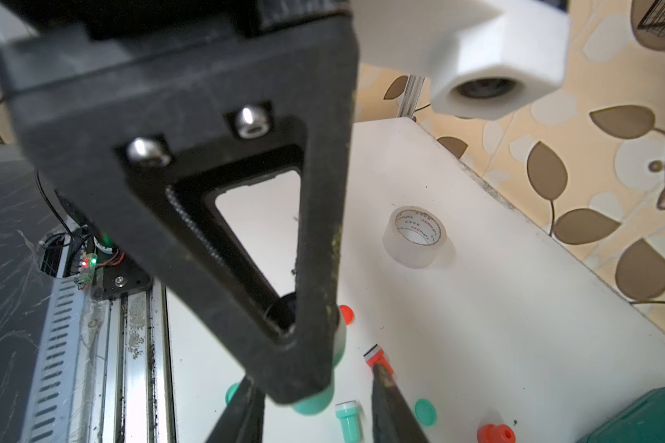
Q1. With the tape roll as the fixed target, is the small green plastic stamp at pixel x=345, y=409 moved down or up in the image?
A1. up

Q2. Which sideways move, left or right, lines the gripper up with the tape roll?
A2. right

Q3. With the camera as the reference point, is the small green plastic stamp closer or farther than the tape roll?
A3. closer

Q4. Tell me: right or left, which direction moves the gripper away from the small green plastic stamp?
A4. left

